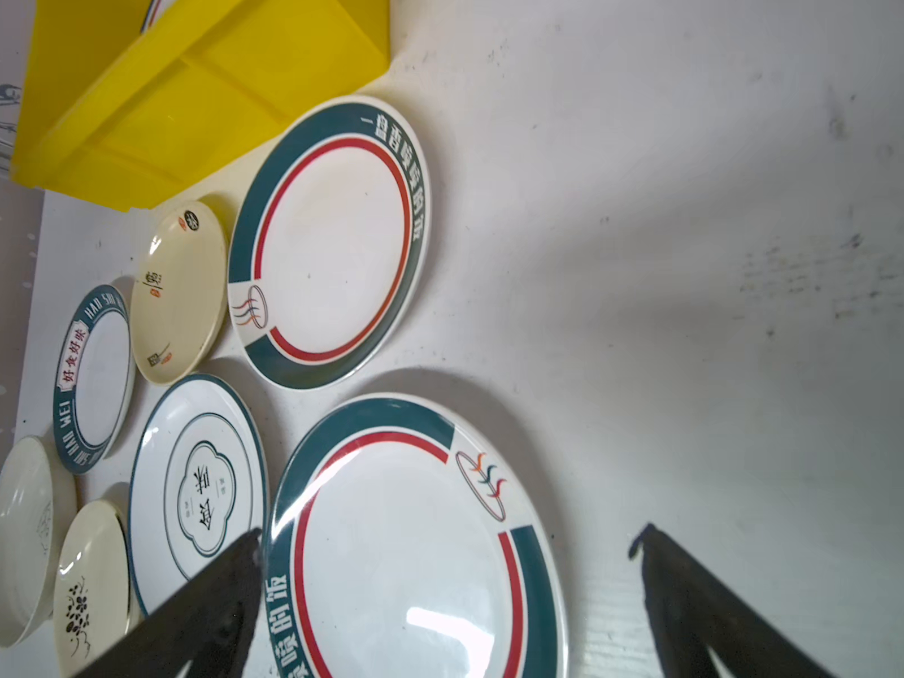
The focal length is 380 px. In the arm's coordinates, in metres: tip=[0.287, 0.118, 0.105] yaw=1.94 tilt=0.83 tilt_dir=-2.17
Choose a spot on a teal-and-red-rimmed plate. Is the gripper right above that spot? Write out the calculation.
Teal-and-red-rimmed plate: at (412, 582)
Going straight down, the gripper lands at: (557, 488)
Gap right in the picture ≈ -0.080 m
Gap up in the picture ≈ -0.052 m
Picture right, in the arm's axes = (cos(yaw), sin(yaw)) = (cos(1.94), sin(1.94)) = (-0.361, 0.933)
Picture up, in the arm's axes = (-sin(yaw), cos(yaw)) = (-0.933, -0.361)
Move = gap right × picture right + gap up × picture up = -0.080 × (-0.361, 0.933) + (-0.052) × (-0.933, -0.361) = (0.077, -0.056) m
New position = tip + move = (0.287, 0.118) + (0.077, -0.056) = (0.364, 0.062) m
Distance to move = √(0.077² + (-0.056)²) = 0.095 m
Lined up (within 0.02 m)? 0.095 ≥ 0.02, so no
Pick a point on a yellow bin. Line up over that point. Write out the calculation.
Yellow bin: at (144, 109)
Going straight down, the gripper lands at: (557, 488)
Gap right in the picture ≈ -0.253 m
Gap up in the picture ≈ 0.228 m
Picture right, in the arm's axes = (cos(yaw), sin(yaw)) = (cos(1.94), sin(1.94)) = (-0.361, 0.933)
Picture up, in the arm's axes = (-sin(yaw), cos(yaw)) = (-0.933, -0.361)
Move = gap right × picture right + gap up × picture up = -0.253 × (-0.361, 0.933) + 0.228 × (-0.933, -0.361) = (-0.121, -0.318) m
New position = tip + move = (0.287, 0.118) + (-0.121, -0.318) = (0.166, -0.200) m
Distance to move = √((-0.121)² + (-0.318)²) = 0.340 m
Lined up to begin with (within 0.02 m)? 0.340 ≥ 0.02, so no
